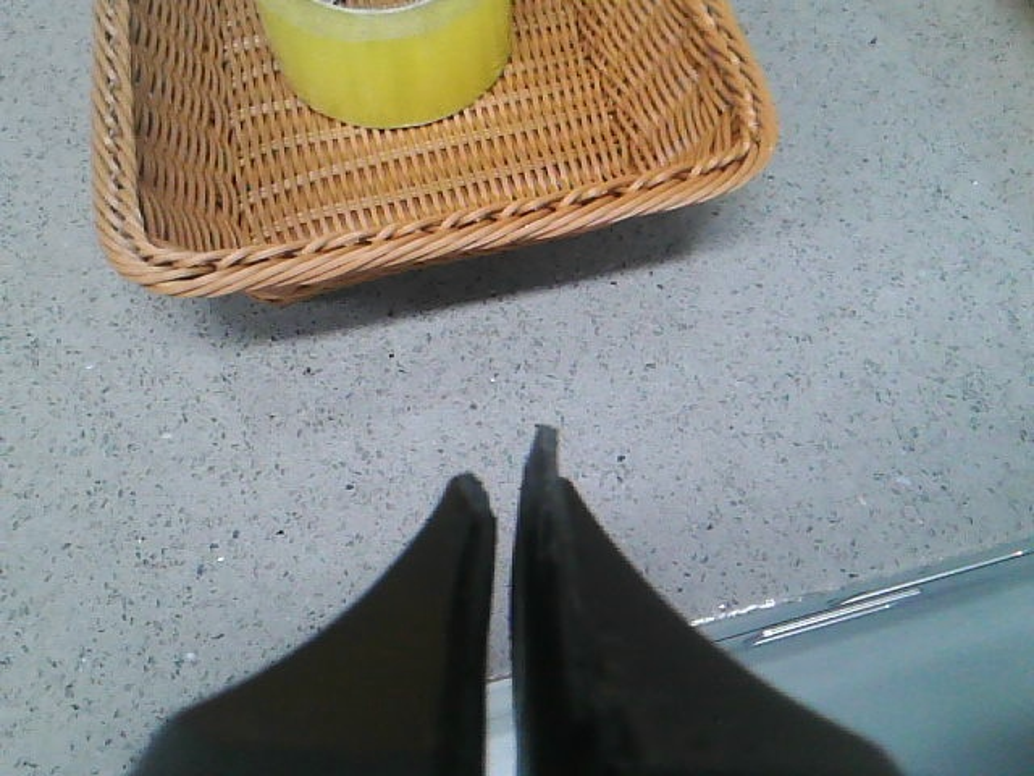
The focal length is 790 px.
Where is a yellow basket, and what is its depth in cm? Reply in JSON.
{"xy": [630, 109], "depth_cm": 35.4}
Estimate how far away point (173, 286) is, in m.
0.258
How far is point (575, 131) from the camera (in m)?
0.357
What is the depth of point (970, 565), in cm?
28.4
